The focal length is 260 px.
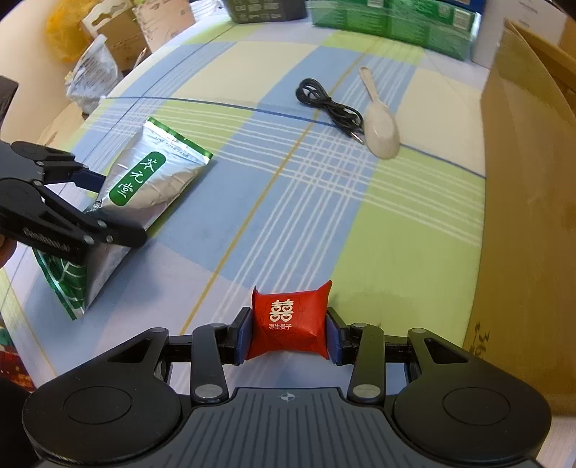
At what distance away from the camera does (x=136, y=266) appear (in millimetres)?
207

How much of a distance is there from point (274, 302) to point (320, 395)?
6.9 cm

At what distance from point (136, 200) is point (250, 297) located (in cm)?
11.5

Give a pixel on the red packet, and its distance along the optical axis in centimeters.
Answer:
(288, 323), 11.6 centimeters

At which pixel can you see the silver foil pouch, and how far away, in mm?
(154, 180), 198 mm

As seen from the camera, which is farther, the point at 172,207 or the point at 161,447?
the point at 172,207

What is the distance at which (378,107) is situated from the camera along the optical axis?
0.218 meters

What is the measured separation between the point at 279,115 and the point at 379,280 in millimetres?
182

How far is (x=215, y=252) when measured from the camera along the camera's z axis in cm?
20.2

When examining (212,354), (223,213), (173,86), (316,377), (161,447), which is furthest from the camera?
(173,86)

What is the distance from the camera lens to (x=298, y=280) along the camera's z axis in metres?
0.183

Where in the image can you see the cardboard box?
(522, 216)

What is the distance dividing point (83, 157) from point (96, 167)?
1.99 inches

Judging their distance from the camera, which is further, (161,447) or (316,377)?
(316,377)

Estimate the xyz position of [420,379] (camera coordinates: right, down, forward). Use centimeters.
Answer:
(3.9, 3.4, 5.7)

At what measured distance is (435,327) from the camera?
0.506 feet

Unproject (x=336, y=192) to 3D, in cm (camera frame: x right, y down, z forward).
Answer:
(5.2, -4.6, 20.3)

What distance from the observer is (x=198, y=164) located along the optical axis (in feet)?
0.699

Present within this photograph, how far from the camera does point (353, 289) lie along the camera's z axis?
0.174 meters

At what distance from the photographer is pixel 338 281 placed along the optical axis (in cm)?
17.7
